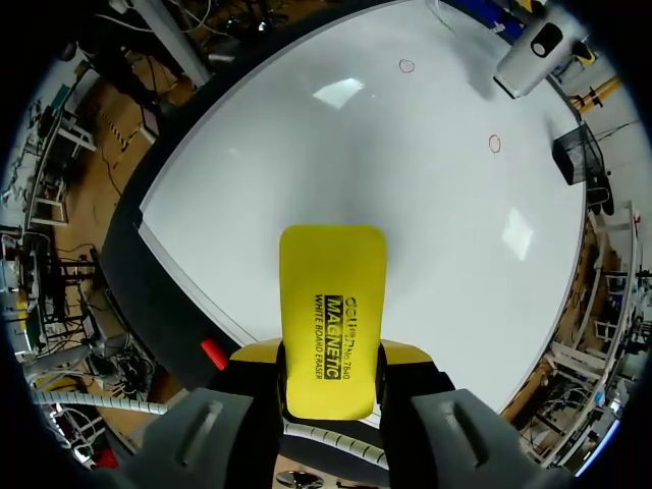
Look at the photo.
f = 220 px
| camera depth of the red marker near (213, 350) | 182 millimeters |
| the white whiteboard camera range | 193 millimeters |
